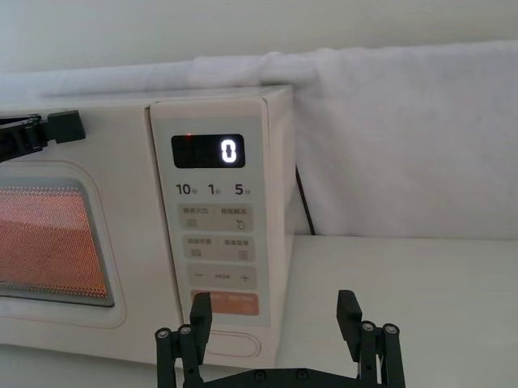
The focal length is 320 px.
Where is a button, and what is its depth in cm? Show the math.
Pixel: (204, 275)
Endpoints: (188, 275), (256, 277)
Size in the image = √((256 - 188)² + (277 - 275)²) = 68 px
Physical size ≈ 5.7 cm
Depth = focal length × physical size / size in the image = 320 × 5.7 / 68 = 26.8 cm
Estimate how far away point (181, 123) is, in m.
0.219
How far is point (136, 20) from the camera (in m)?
0.548
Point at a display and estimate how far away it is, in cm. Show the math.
Pixel: (195, 151)
Endpoints: (172, 151), (244, 151)
Size in the image = 244 - 172 = 72 px
Physical size ≈ 5.1 cm
Depth = focal length × physical size / size in the image = 320 × 5.1 / 72 = 22.7 cm
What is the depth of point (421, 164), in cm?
47.8
